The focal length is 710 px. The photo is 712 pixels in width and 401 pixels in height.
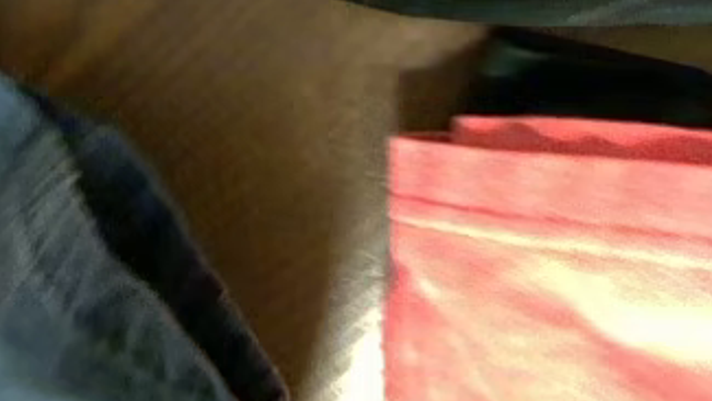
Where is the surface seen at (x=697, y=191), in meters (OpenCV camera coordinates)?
(0.060, -0.001, 0.136)

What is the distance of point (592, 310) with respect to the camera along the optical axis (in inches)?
5.68

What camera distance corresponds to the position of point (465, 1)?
15.5 cm

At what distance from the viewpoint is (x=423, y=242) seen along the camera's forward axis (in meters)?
0.156

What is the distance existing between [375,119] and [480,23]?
1.27 inches

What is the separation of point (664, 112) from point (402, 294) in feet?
0.223

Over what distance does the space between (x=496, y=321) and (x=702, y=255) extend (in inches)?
1.54

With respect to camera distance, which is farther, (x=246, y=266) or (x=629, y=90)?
(x=246, y=266)

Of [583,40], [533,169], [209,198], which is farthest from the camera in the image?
[209,198]

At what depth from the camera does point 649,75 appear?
0.162 metres

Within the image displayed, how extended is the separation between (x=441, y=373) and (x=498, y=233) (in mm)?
37

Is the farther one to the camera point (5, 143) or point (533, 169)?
point (5, 143)

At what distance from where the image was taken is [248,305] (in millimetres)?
191

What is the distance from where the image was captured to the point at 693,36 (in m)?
0.163

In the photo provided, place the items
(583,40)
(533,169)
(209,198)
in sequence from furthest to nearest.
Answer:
(209,198)
(583,40)
(533,169)

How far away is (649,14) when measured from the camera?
0.501ft

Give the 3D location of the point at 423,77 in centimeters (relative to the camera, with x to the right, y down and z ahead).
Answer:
(1.5, -2.9, 17.2)

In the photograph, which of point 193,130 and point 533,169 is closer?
point 533,169

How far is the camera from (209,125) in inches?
7.09

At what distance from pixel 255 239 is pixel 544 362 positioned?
3.03 inches

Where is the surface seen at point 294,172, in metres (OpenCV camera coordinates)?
(-0.016, -0.007, 0.181)

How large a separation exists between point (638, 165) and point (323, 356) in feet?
0.308

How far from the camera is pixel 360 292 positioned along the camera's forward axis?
0.611 feet
